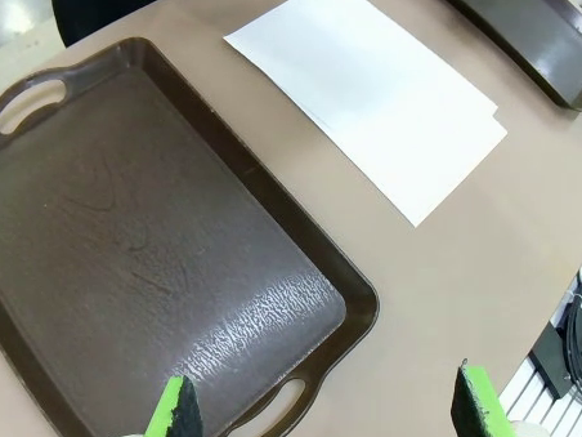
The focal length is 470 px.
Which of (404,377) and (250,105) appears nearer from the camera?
(404,377)

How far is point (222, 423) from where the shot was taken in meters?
0.361

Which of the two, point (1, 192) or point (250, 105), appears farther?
point (250, 105)

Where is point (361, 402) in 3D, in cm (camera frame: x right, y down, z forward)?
(6.2, 16.6, 39.4)

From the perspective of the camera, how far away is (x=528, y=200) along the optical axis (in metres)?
0.522

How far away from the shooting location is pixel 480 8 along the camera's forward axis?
0.645 meters

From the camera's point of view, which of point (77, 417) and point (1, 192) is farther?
point (1, 192)

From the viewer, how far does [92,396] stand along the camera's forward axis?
0.347m

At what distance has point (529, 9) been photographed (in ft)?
2.238

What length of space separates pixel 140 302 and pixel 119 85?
9.13 inches

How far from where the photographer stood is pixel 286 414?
1.173 ft

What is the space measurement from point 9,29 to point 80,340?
1.689 metres

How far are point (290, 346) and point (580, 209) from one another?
42.8 centimetres

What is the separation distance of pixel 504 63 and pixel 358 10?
0.228 meters

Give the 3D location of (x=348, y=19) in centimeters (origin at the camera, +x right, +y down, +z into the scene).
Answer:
(7.3, -26.1, 57.1)

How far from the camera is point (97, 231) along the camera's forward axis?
400 millimetres

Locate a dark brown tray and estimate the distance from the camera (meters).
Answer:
[122,261], 0.396 meters

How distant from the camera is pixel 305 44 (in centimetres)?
53.9
